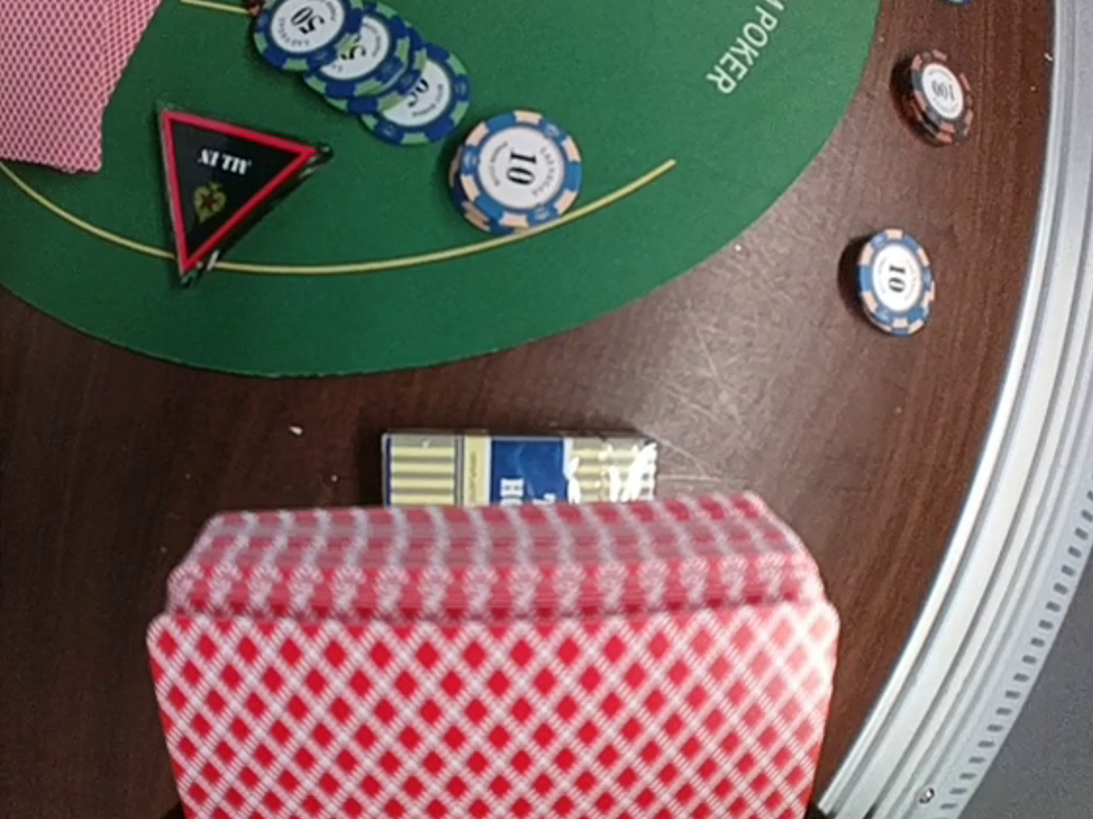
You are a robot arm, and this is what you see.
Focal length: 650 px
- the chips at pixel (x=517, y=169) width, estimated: 43 mm
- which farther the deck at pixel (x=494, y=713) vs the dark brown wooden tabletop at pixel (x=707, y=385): the dark brown wooden tabletop
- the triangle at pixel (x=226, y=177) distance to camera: 196 mm
